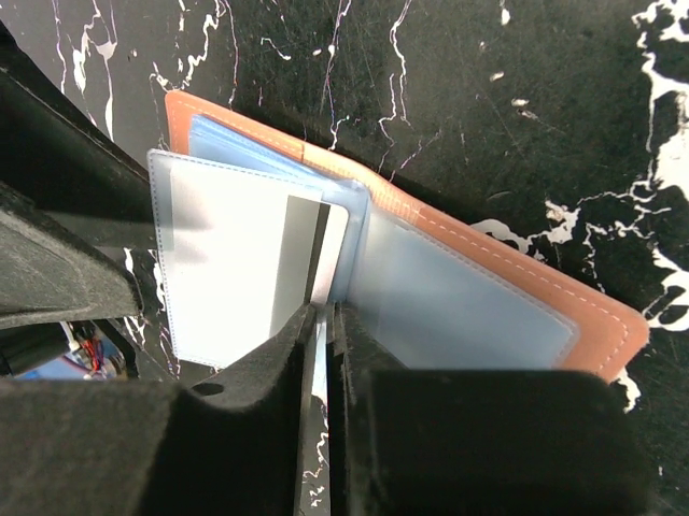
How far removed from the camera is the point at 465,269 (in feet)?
0.357

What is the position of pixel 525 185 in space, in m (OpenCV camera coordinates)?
(0.042, -0.018, 0.099)

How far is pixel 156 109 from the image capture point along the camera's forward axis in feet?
0.591

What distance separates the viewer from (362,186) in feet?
0.398

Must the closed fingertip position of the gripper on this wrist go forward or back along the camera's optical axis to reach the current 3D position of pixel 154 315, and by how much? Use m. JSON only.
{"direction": "forward", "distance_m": 0.118}

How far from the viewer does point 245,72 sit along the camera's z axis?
0.140 metres

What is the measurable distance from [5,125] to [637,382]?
0.615 feet

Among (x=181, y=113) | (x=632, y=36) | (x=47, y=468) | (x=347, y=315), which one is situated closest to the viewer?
(x=47, y=468)

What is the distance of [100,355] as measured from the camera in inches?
14.45

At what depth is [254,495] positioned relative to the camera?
63 mm

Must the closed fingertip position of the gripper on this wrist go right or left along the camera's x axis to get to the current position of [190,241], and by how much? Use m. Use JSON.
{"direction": "left", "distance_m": 0.048}

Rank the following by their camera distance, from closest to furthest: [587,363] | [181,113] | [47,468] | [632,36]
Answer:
[47,468] < [632,36] < [587,363] < [181,113]

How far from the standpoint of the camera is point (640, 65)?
0.255 ft

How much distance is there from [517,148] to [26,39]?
0.273 meters

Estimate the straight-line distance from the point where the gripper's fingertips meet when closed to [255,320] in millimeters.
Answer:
31

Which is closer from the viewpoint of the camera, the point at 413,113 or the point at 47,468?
the point at 47,468

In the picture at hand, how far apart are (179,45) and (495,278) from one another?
140 mm

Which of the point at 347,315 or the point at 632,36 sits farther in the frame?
the point at 347,315

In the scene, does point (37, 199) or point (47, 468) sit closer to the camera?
point (47, 468)

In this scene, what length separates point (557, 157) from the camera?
0.092 metres

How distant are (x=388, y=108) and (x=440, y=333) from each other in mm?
64

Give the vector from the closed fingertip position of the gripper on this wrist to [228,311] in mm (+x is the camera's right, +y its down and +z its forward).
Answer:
(-38, 3, 17)

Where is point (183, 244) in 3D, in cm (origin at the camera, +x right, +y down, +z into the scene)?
(-5.9, -0.6, 15.3)

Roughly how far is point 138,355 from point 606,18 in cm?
34.6

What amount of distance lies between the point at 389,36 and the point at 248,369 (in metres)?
0.086

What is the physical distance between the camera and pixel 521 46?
0.089 metres

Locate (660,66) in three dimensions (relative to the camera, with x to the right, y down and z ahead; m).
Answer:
(0.057, -0.036, 0.076)
